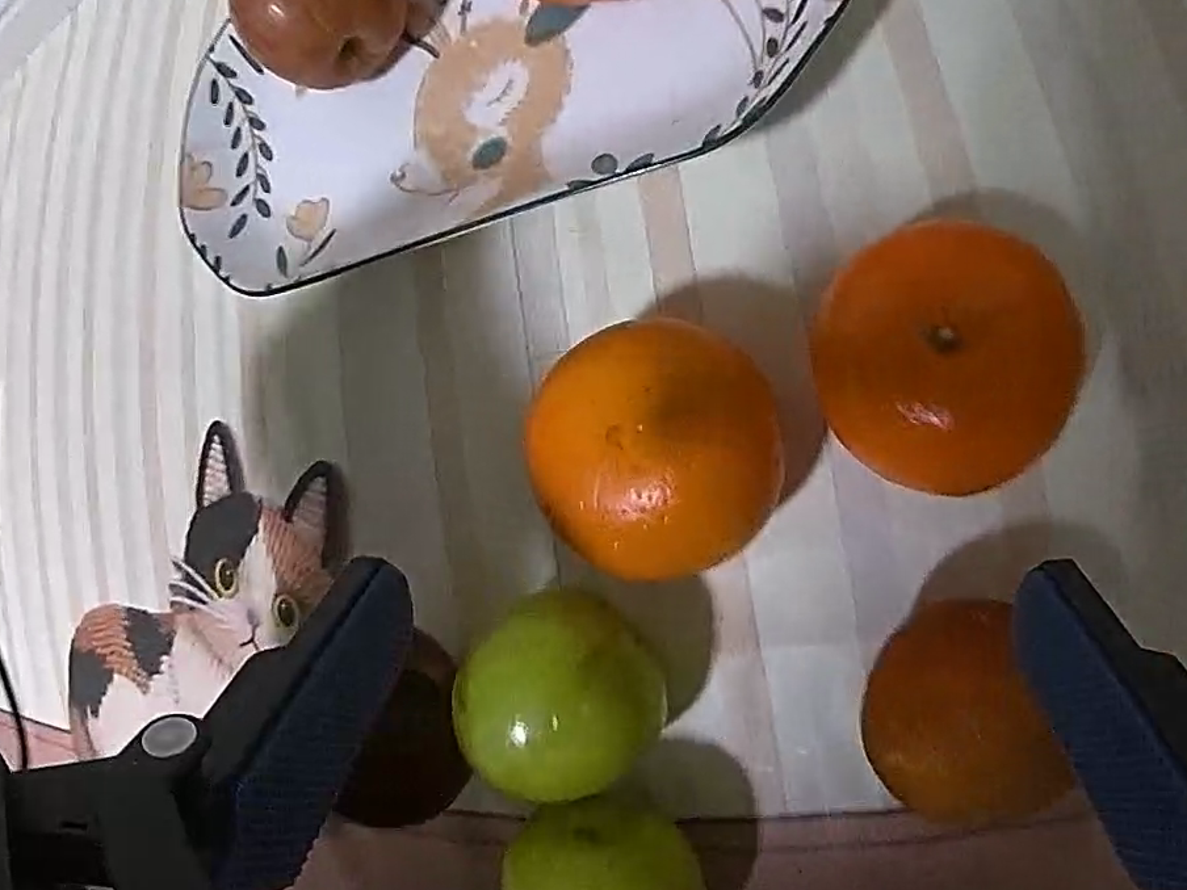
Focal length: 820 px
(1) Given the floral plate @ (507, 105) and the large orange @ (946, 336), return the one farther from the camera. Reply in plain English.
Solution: From the camera's viewpoint, the farther of the floral plate @ (507, 105) and the large orange @ (946, 336) is the floral plate.
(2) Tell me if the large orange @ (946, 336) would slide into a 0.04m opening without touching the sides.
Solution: No.
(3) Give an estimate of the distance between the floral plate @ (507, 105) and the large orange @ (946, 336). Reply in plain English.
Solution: Straight-line distance, the floral plate @ (507, 105) to the large orange @ (946, 336): 16.4cm.
